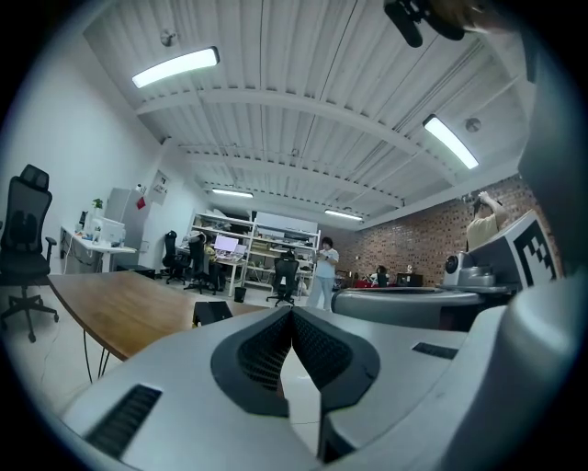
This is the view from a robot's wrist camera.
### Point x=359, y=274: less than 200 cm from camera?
No.

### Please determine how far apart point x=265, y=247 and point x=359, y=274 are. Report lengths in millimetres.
3011

